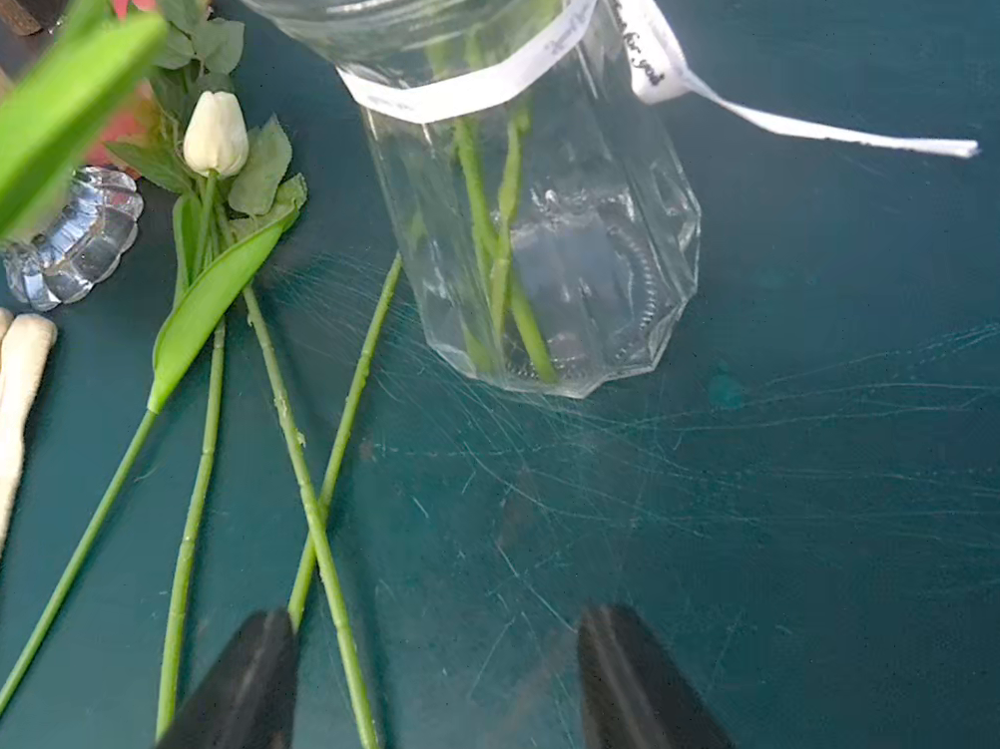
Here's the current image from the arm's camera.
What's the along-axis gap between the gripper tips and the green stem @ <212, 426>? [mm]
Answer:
190
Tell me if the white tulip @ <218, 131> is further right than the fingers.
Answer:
no
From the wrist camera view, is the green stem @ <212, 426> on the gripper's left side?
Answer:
yes
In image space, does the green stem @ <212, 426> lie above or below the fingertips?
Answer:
above
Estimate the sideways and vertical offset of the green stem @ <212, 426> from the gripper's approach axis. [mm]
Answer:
left: 100, then down: 110
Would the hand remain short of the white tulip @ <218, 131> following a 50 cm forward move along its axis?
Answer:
no
